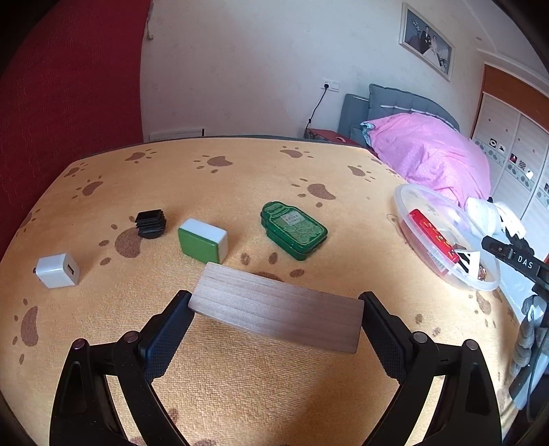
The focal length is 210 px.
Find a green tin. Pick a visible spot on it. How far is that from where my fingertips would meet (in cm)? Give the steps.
Where the fingertips would meet: pixel (274, 288), depth ≈ 13.1 cm
Green tin: pixel (293, 230), depth ≈ 19.3 cm
Ahead = object depth - fingertip depth = 19.3 - 13.1 = 6.2 cm
Right of the fingertips ≈ 1.8 cm
Down from the fingertips ≈ -3.7 cm
Total distance = sqrt(ahead^2 + right^2 + down^2) = sqrt(6.2^2 + 1.8^2 + (-3.7)^2) = 7.4 cm
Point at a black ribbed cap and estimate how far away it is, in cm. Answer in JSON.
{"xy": [151, 224], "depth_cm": 17.4}
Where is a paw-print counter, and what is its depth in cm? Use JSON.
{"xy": [240, 388], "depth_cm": 10.6}
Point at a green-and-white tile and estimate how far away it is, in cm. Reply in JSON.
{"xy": [202, 241], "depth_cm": 15.7}
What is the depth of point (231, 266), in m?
0.178
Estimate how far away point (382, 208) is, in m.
0.292
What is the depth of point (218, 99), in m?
1.218
